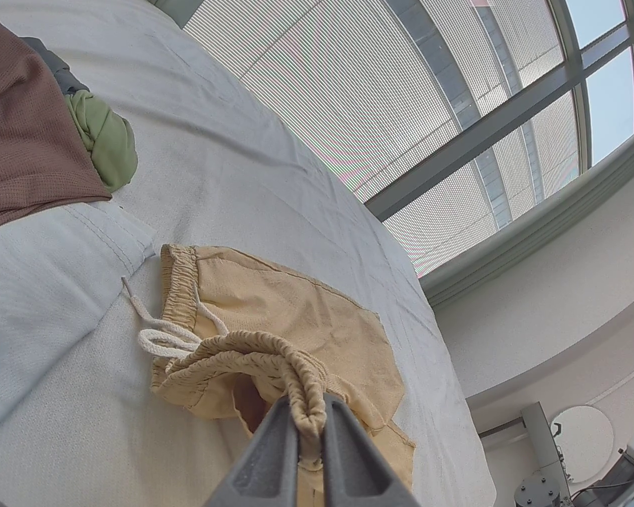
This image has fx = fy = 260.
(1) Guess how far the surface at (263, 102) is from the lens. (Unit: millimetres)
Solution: The camera is 1080mm from the surface at (263, 102).
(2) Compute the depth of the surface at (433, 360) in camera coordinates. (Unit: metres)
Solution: It's 0.834m away.
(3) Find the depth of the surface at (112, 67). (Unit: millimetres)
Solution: Close to 305mm.
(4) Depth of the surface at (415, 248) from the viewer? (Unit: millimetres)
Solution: It's about 1731mm away.
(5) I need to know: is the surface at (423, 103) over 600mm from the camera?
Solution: Yes
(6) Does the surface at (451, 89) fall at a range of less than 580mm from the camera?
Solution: No
